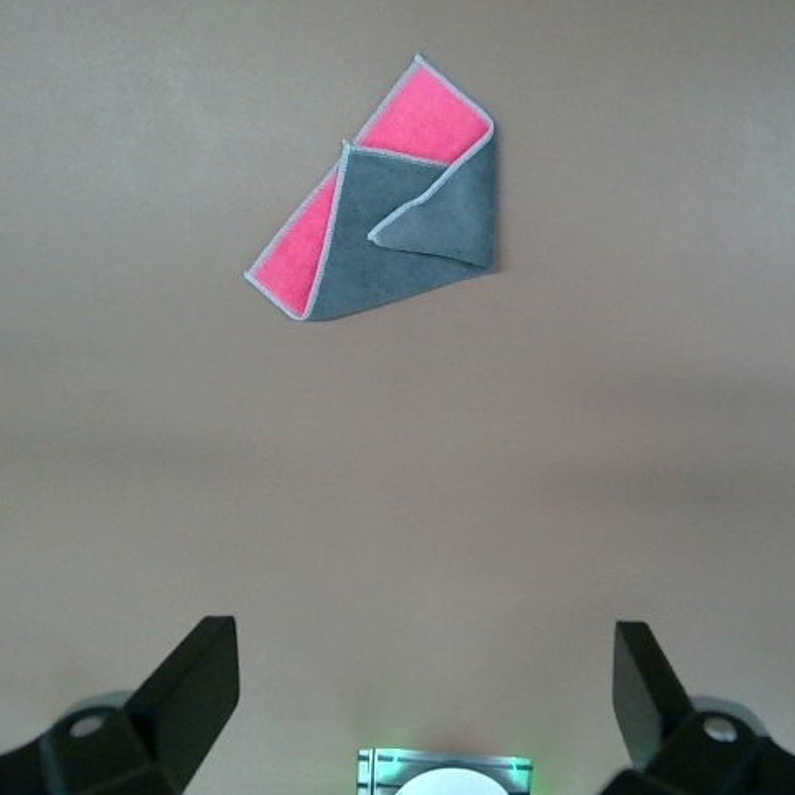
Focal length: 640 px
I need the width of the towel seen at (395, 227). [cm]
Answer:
roughly 14.6 centimetres
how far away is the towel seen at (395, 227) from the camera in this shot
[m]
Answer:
It's roughly 0.549 metres from the lens.
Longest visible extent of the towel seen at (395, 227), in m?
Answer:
It measures roughly 0.225 metres.
